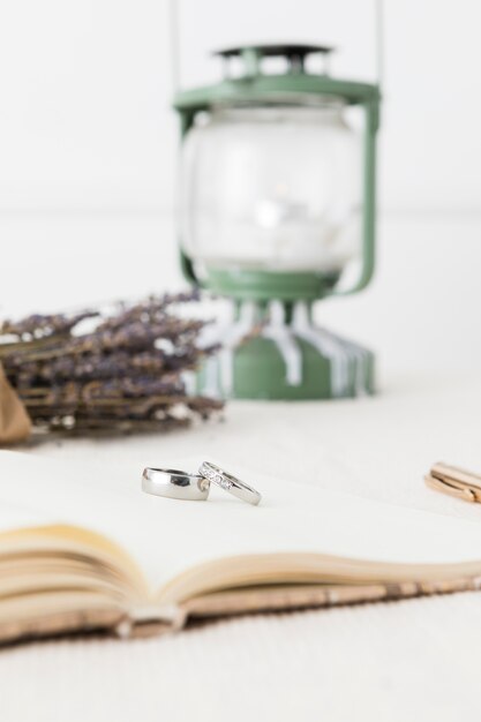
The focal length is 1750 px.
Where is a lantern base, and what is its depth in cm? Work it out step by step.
Position in the image: (285, 361)
Opposite edges: (207, 359), (373, 366)
Size in the image = √((373 - 207)² + (366 - 359)²) = 166 px
Actual size ≈ 10.3 cm
Depth = focal length · actual size / size in the image = 1750 · 10.3 / 166 = 108.6 cm
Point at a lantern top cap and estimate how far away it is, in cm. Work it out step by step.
Position in the image: (275, 50)
Opposite edges: (213, 52), (333, 49)
Size in the image = √((333 - 213)² + (52 - 49)²) = 120 px
Actual size ≈ 7.4 cm
Depth = focal length · actual size / size in the image = 1750 · 7.4 / 120 = 107.9 cm
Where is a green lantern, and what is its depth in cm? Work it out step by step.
Position in the image: (278, 218)
Opposite edges: (271, 45), (285, 398)
Size in the image = √((285 - 271)² + (398 - 45)²) = 353 px
Actual size ≈ 22.2 cm
Depth = focal length · actual size / size in the image = 1750 · 22.2 / 353 = 110.1 cm
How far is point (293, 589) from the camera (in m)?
0.656
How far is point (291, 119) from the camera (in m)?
1.100
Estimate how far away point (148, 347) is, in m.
0.938
